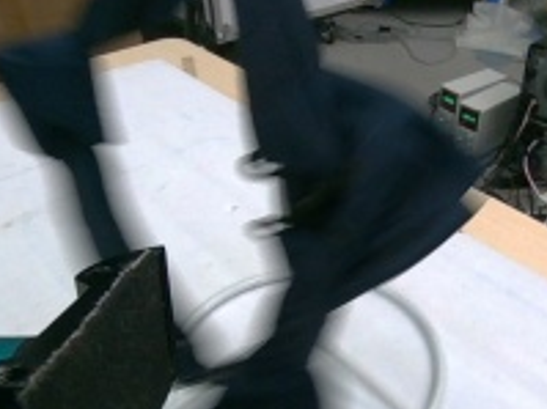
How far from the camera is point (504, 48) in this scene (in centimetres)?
245.8

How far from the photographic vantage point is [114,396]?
0.266 feet

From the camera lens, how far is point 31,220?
415 millimetres

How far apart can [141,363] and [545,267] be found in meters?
0.318

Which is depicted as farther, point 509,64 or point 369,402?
point 509,64

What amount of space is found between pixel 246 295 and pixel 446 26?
2.688 meters

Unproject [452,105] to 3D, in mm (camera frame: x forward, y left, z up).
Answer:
(1752, -534, 294)

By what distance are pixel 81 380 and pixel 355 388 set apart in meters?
0.220

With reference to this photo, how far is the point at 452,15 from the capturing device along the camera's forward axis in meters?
2.858

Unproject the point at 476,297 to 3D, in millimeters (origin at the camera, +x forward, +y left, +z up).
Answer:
(317, -113, -52)

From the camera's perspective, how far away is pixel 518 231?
37.9cm

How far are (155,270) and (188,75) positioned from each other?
526mm

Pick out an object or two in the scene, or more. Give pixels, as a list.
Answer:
- cloth (320,226)

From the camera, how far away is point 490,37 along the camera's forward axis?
2.558 m

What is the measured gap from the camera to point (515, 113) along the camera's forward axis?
5.099ft

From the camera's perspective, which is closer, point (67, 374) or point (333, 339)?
point (67, 374)

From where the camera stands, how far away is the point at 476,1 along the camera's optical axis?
2780 mm

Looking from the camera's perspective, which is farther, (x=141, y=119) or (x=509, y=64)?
(x=509, y=64)
